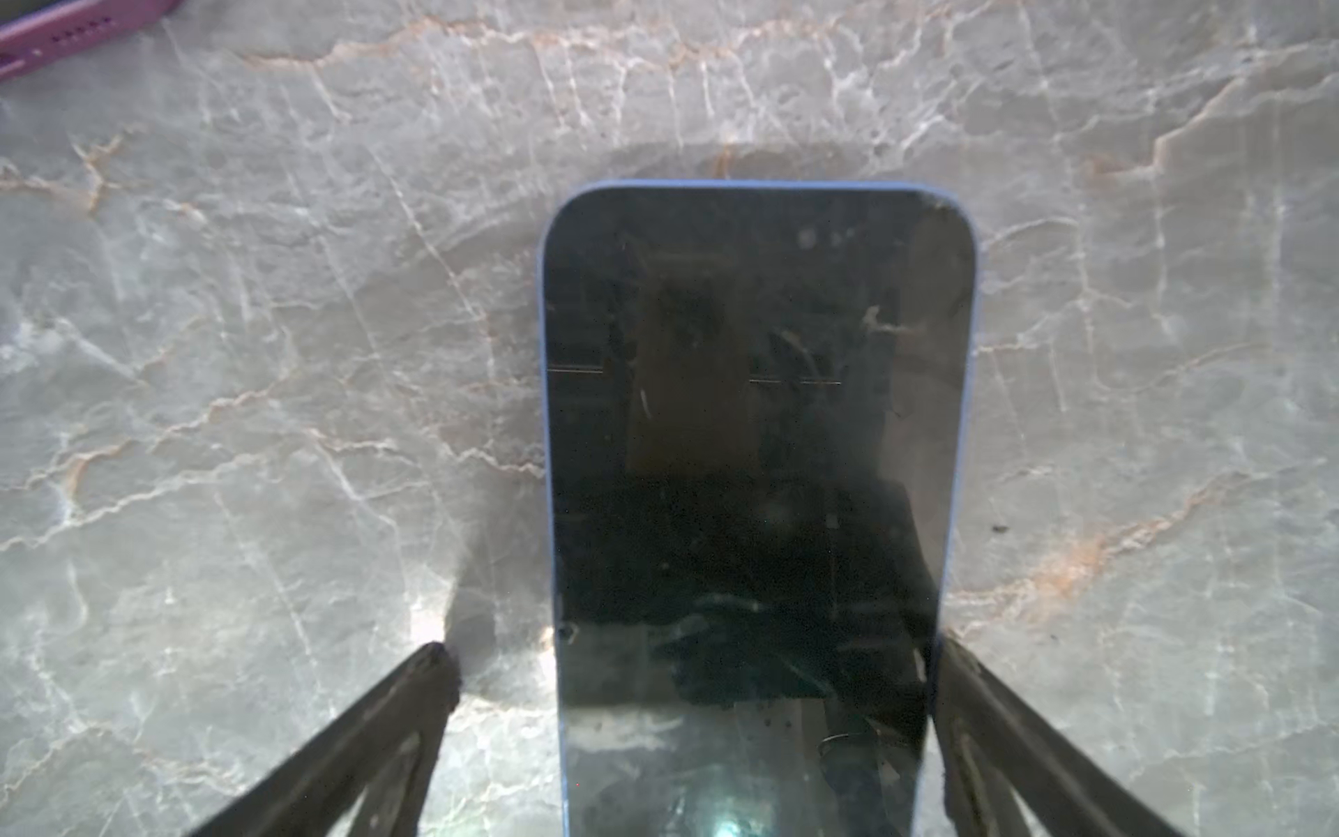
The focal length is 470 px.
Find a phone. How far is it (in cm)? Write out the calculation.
Position in the image: (755, 318)
Endpoints: (551, 509), (950, 509)
Span in the image = 950 − 551 = 399 px
Physical span ≈ 7.0 cm
Depth = focal length × physical span / span in the image = 470 × 7.0 / 399 = 8.2 cm
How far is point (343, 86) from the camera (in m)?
0.080
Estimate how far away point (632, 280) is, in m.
0.076
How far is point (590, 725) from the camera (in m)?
0.090
